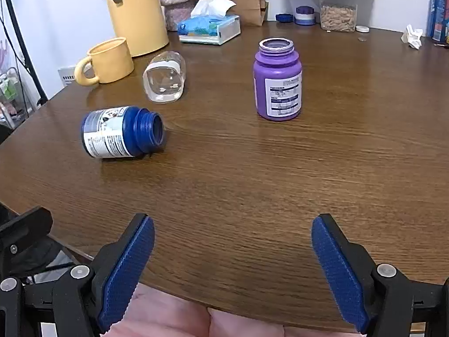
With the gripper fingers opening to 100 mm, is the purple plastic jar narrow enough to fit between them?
yep
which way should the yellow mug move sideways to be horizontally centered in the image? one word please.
right
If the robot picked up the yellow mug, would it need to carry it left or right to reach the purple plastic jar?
right
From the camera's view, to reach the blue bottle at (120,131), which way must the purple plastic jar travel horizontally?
left
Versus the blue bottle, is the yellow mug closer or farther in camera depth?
farther
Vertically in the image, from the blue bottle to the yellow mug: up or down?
up
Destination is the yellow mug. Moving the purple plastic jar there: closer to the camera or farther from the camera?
farther
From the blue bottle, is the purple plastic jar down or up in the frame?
up
